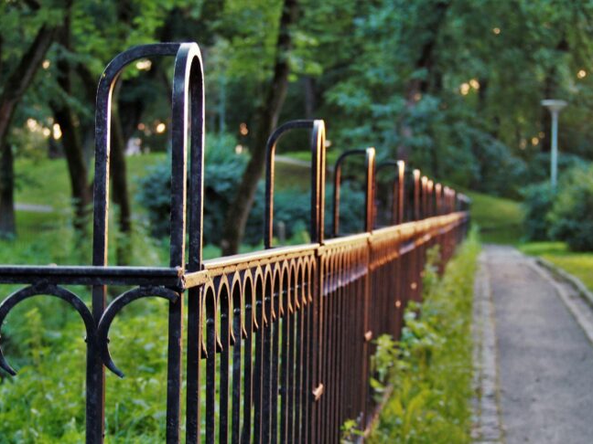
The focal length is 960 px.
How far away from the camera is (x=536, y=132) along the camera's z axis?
54.9 m

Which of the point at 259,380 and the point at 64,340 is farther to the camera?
the point at 64,340

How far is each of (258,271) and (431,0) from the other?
26.4 meters

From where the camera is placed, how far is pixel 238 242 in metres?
15.1

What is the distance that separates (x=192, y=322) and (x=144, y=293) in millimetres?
242

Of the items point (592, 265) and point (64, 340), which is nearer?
point (64, 340)

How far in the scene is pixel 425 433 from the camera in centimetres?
574

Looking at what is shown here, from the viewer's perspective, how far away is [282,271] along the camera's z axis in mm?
3260

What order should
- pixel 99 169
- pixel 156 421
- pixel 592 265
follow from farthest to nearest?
pixel 592 265, pixel 156 421, pixel 99 169

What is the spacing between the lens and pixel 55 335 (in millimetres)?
7650

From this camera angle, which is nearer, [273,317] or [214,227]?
[273,317]

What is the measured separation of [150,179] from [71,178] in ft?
39.7

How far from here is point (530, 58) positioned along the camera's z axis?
2976 centimetres

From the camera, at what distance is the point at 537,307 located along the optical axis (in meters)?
14.0

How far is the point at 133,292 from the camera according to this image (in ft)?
6.50

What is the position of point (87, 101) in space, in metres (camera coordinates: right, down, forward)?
(-4.65, -2.68, 21.25)

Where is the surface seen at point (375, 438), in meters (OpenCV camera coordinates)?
(0.45, 1.24, 5.47)

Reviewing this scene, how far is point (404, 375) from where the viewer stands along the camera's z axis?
703 cm

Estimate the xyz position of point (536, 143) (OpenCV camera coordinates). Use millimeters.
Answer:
(15195, -4949, 60489)

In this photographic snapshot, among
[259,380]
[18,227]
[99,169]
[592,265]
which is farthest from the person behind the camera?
[18,227]

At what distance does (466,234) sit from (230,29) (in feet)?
50.6

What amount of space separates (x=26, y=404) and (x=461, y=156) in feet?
92.8

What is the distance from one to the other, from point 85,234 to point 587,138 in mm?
38750
